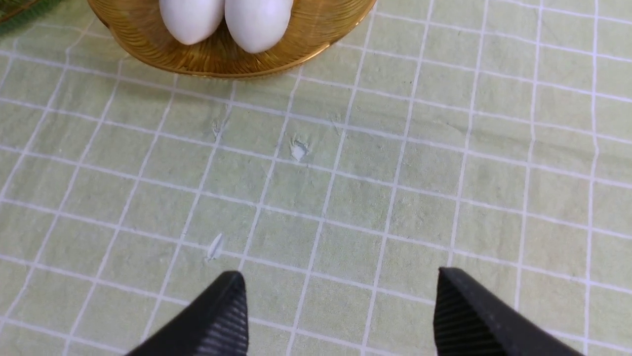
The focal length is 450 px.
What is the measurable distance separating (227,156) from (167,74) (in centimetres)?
9.3

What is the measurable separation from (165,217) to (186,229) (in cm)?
1.9

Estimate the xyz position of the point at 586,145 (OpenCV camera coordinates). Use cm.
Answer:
(20.5, -3.2, 35.3)

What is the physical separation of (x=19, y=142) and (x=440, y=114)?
33.8 cm

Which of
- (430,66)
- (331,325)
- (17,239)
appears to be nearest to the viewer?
(331,325)

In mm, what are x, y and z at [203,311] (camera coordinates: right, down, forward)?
(-25, 26, 93)

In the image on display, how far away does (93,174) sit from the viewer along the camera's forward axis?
347mm

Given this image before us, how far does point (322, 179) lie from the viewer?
345 mm

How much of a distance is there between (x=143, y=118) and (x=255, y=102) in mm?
91

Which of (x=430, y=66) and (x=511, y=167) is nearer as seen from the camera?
(x=511, y=167)

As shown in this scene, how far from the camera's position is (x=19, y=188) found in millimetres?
344

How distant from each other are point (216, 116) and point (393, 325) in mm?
212

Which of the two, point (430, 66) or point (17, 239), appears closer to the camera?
point (17, 239)

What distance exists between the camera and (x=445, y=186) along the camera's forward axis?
342mm

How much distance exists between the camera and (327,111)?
0.363 meters

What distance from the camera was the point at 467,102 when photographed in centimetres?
36.9

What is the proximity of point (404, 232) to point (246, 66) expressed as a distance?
7.41 inches

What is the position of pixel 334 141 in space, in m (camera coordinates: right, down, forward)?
(0.007, -0.036, 0.357)

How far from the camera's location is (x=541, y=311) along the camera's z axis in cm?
30.9

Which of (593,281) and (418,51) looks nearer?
(593,281)

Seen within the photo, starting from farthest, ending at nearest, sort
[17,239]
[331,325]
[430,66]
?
[430,66] > [17,239] > [331,325]

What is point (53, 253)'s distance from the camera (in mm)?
326

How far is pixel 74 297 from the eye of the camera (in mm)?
314
